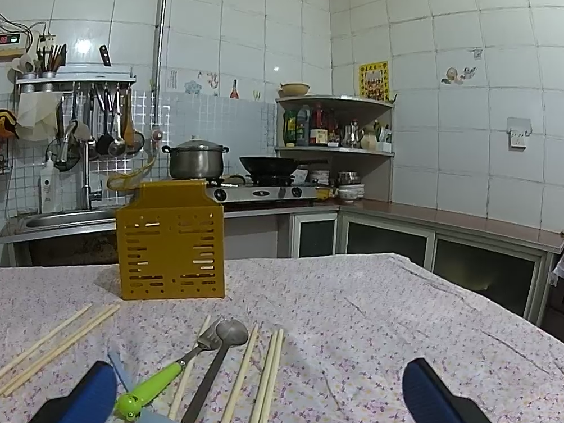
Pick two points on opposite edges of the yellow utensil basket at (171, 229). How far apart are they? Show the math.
True size ≈ 14.8 cm
Edges: (117, 241), (223, 238)
Size in pixels = √((223 - 117)² + (241 - 238)²) = 106 px
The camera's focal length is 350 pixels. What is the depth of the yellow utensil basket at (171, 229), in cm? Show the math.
Depth = focal length × true size / size in pixels = 350 × 14.8 / 106 = 48.9 cm
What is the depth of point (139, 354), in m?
0.323
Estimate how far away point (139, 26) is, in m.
1.421
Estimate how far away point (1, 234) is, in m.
0.908
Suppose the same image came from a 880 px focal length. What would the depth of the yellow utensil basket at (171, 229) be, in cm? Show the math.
Depth = focal length × true size / size in pixels = 880 × 14.8 / 106 = 122.9 cm
